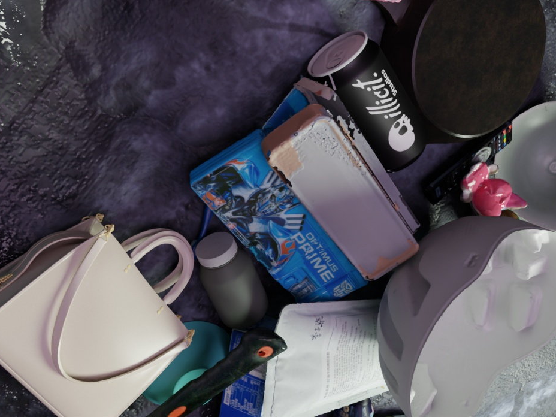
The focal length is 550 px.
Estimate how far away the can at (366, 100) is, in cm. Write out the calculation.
Edges: (327, 42), (420, 154)
Real size ≈ 15.8 cm
Apparent size = √((420 − 327)² + (154 − 42)²) = 146 px
Depth = focal length × real size / apparent size = 550 × 15.8 / 146 = 59.5 cm
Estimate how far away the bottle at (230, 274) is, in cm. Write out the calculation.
Edges: (210, 234), (251, 327)
Real size ≈ 11.3 cm
Apparent size = √((251 − 210)² + (327 − 234)²) = 102 px
Depth = focal length × real size / apparent size = 550 × 11.3 / 102 = 60.9 cm
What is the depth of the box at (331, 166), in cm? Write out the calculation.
Edges: (295, 83), (411, 257)
Real size ≈ 21.9 cm
Apparent size = √((411 − 295)² + (257 − 83)²) = 209 px
Depth = focal length × real size / apparent size = 550 × 21.9 / 209 = 57.6 cm
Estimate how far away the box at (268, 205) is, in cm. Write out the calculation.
Edges: (225, 149), (331, 300)
Real size ≈ 20.8 cm
Apparent size = √((331 − 225)² + (300 − 149)²) = 184 px
Depth = focal length × real size / apparent size = 550 × 20.8 / 184 = 62.2 cm
